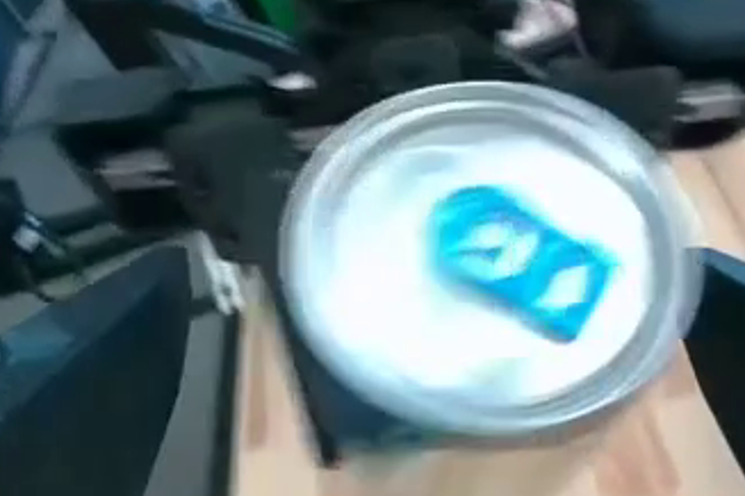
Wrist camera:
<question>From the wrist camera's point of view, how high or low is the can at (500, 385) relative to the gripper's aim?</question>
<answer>Nudge it 0.002 m down.</answer>
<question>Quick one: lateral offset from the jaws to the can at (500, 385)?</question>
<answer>0.004 m right or so.</answer>
